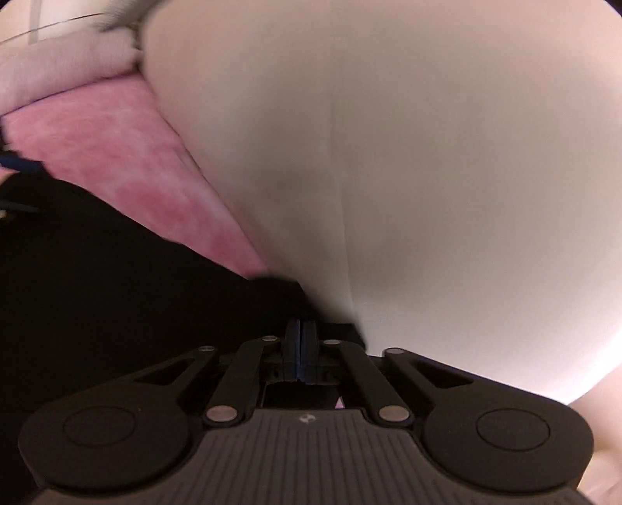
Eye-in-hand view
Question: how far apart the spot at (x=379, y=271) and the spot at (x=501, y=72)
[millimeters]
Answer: Somewhere around 138 millimeters.

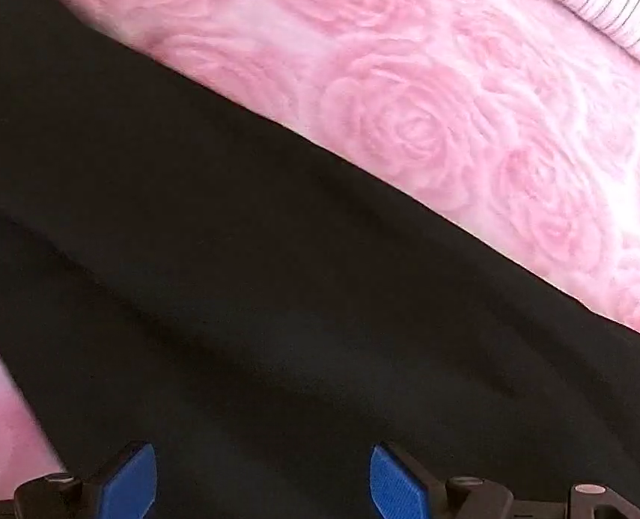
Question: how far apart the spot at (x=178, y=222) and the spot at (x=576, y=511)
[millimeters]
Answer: Somewhere around 198 millimeters.

